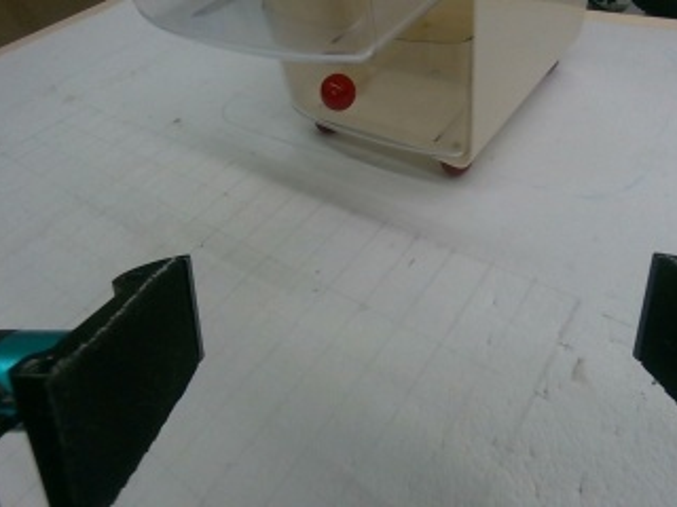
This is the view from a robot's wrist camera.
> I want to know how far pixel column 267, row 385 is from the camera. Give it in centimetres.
roughly 18.2 centimetres
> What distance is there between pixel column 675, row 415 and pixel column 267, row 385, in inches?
roughly 5.7 inches
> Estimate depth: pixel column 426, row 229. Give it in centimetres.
roughly 22.5 centimetres
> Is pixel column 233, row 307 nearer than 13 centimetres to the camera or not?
no
